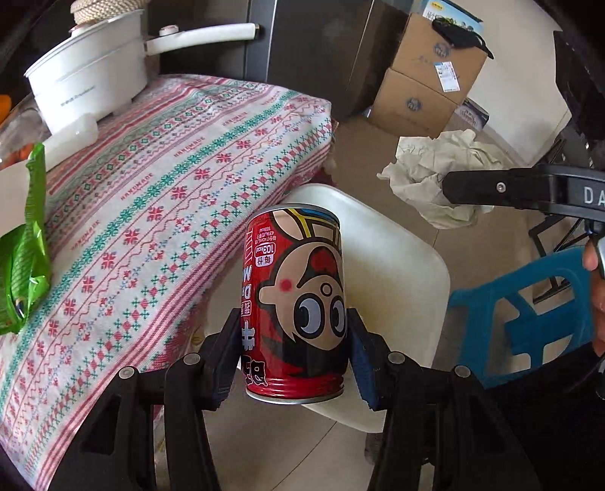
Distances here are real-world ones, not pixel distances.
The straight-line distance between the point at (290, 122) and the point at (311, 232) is 19.6 centimetres.
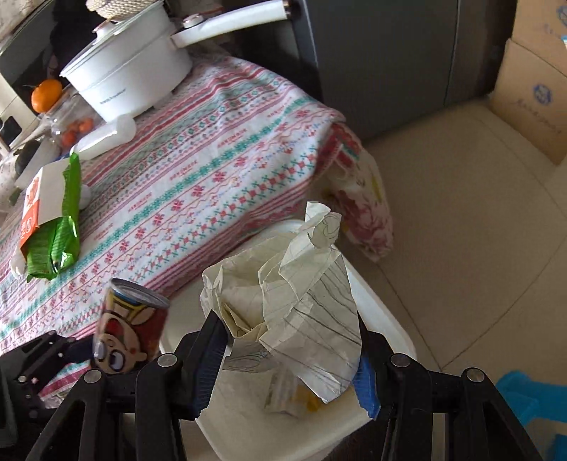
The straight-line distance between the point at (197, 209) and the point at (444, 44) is 68.6 centimetres.
